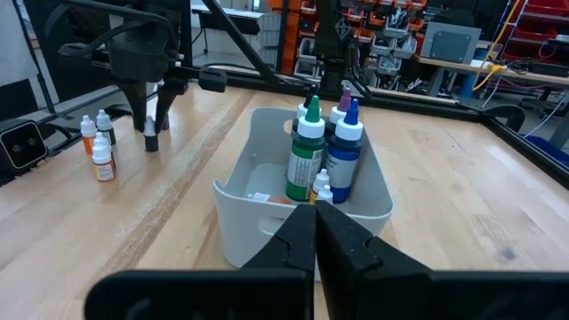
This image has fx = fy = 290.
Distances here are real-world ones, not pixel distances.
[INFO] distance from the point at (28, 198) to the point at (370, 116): 58 cm
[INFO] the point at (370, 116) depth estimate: 64 cm
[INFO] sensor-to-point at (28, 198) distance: 29 cm
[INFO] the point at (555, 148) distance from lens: 217 cm
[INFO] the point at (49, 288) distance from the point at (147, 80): 20 cm
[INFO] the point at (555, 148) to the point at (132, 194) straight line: 288 cm
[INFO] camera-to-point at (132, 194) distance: 32 cm
